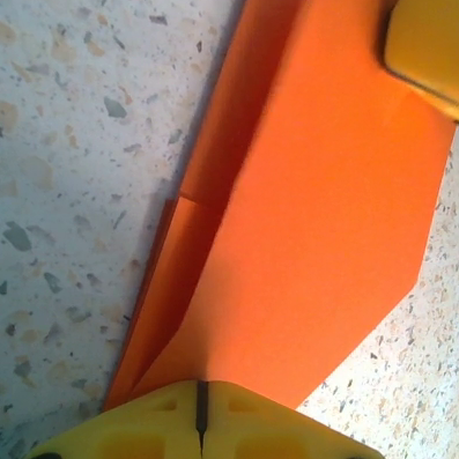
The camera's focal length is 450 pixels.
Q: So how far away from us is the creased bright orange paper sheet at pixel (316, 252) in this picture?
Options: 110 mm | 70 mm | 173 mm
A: 110 mm
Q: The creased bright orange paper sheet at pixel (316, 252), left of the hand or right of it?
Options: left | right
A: right
